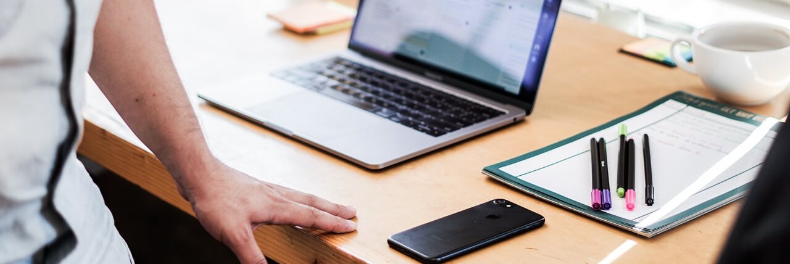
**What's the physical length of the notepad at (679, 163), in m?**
Approx. 0.29 metres.

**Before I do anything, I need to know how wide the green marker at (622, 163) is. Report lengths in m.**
Approx. 0.01 metres.

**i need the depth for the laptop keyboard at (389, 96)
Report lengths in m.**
Approx. 1.39 metres.

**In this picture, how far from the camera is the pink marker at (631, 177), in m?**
Approx. 1.17 metres.

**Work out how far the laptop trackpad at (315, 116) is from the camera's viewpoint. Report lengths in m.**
Approx. 1.34 metres.

